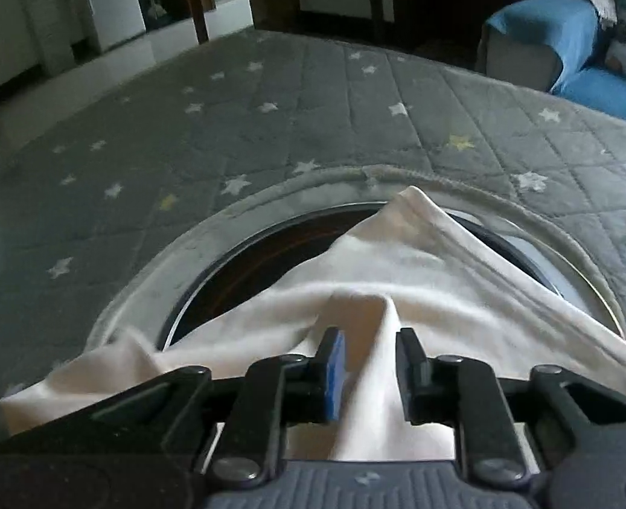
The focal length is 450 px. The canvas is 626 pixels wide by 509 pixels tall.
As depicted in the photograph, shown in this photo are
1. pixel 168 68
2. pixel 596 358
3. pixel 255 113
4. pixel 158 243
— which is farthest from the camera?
pixel 168 68

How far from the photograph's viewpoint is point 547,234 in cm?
26.6

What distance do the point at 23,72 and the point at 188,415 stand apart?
449.0 cm

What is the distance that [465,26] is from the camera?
2.048m

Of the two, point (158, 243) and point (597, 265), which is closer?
point (597, 265)

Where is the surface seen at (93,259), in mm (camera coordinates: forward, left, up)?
(334, 179, -6)

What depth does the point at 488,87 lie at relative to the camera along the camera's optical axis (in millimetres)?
429

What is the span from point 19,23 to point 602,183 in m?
4.428

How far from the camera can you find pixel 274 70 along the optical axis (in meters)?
0.544

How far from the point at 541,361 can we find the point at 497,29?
1.079 m

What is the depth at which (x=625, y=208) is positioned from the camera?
0.883 ft

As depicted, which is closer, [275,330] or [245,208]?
[275,330]

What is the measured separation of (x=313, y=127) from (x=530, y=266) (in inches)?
9.86

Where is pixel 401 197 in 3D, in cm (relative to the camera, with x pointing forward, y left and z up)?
(30.7, -6.1, 4.0)

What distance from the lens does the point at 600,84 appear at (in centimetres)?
103.6

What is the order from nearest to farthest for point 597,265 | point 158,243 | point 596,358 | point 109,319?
1. point 596,358
2. point 597,265
3. point 109,319
4. point 158,243

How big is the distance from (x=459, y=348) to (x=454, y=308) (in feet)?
0.089

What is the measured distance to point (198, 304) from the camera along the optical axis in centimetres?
28.6

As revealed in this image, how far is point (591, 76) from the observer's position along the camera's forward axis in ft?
3.537

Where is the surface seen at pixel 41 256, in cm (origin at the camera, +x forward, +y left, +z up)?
(35.0, 24.5, -0.5)

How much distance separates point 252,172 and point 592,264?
0.277 metres

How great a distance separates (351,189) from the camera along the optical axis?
0.339 m

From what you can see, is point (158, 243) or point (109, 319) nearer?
point (109, 319)
